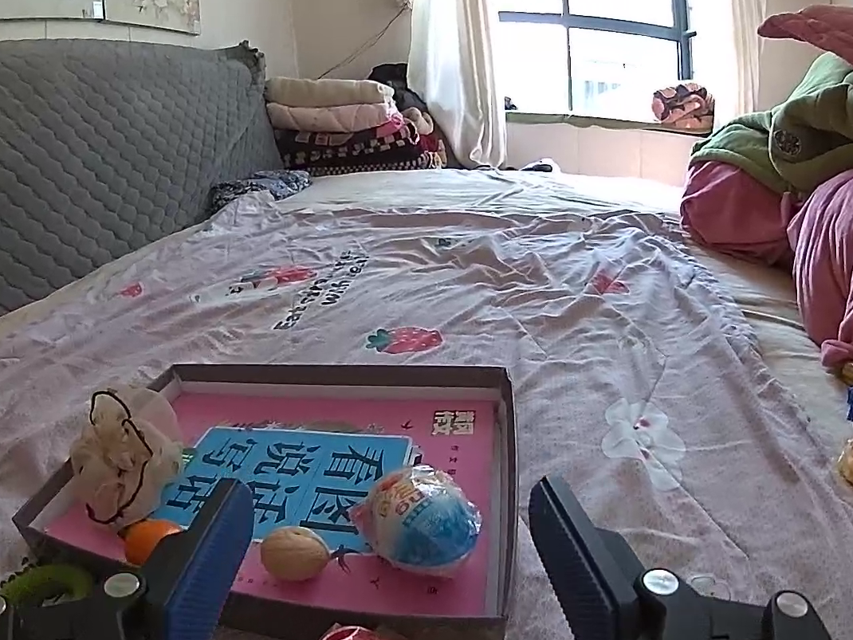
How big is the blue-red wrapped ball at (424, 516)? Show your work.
Physical size ≈ 4.9 cm
Opposite edges: (382, 559), (456, 485)
Apparent size = √((456 - 382)² + (559 - 485)²) = 105 px
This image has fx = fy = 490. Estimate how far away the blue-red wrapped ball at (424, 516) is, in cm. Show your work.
Depth = focal length · physical size / apparent size = 490 · 4.9 / 105 = 22.9 cm
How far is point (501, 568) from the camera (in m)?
0.226
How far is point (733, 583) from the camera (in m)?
0.197
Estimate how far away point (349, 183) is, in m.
1.540
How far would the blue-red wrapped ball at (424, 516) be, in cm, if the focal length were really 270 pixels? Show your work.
Depth = focal length · physical size / apparent size = 270 · 4.9 / 105 = 12.6 cm
